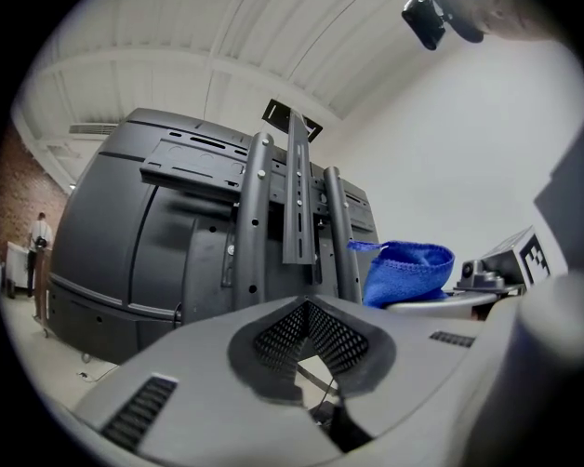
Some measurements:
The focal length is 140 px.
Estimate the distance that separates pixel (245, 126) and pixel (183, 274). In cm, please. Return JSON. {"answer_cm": 182.9}
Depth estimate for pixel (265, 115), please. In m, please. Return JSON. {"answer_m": 0.474}
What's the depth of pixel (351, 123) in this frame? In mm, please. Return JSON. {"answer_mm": 1278}
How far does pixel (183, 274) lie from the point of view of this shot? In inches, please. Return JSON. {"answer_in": 8.1}
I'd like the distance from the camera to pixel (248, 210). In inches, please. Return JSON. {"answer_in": 7.8}
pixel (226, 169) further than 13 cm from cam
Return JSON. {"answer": true}
